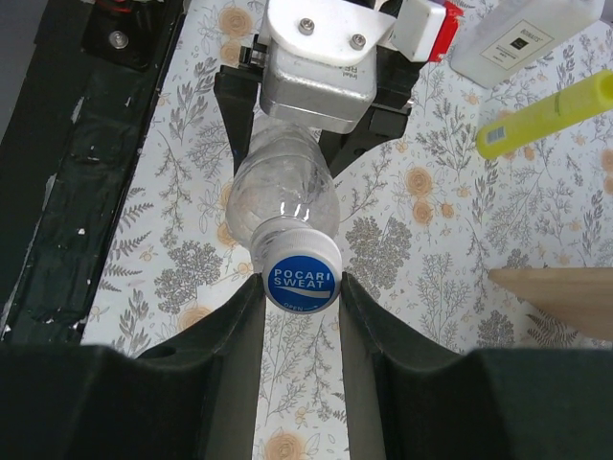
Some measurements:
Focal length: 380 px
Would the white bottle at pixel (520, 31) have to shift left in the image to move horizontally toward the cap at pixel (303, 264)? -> yes
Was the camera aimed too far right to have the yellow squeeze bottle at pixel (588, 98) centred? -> no
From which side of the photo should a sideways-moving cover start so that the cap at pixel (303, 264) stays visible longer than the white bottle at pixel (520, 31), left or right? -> right
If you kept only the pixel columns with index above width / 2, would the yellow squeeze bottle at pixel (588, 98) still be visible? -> yes
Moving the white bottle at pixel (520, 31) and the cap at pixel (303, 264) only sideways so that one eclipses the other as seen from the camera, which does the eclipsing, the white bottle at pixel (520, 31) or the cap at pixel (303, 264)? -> the cap
